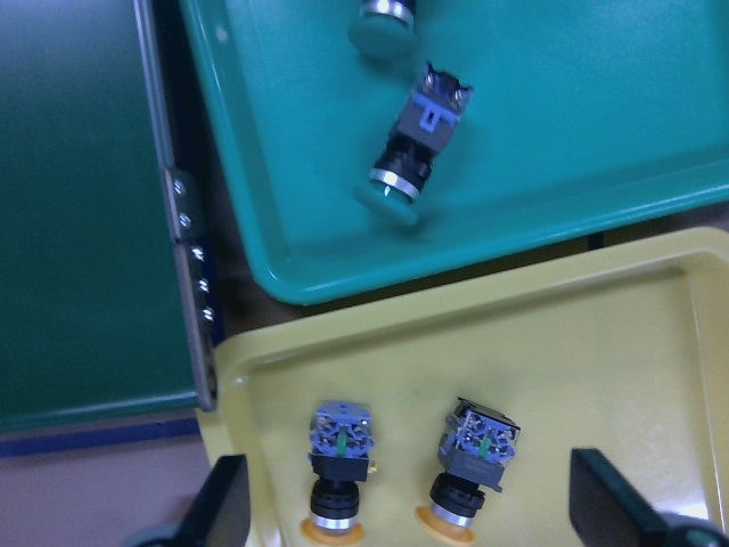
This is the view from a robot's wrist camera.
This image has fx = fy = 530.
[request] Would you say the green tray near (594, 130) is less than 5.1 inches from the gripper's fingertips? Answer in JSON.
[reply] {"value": false}
